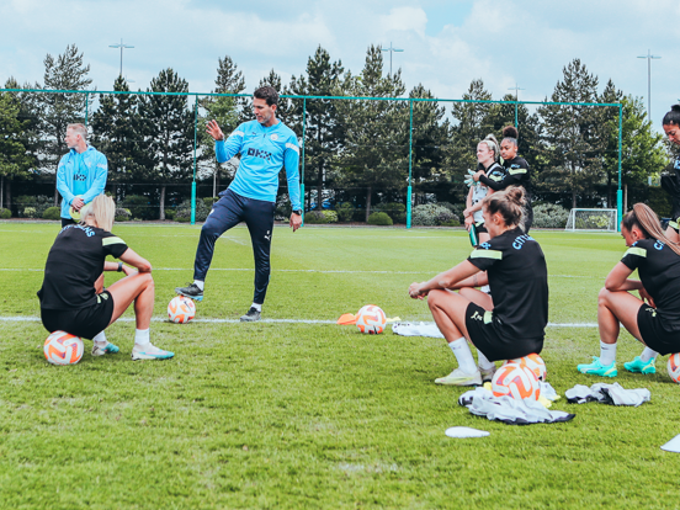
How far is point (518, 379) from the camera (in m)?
3.92
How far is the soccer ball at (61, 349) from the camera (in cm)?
485.2
